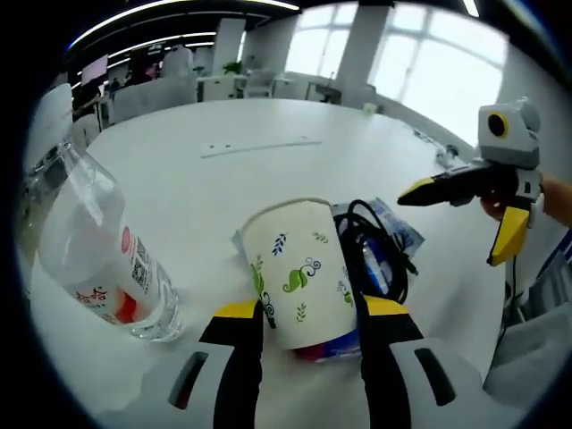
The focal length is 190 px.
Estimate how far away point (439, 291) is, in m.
0.19
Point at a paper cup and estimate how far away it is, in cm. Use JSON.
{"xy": [295, 268], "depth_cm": 9.4}
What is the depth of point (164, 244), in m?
0.17
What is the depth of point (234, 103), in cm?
66.4
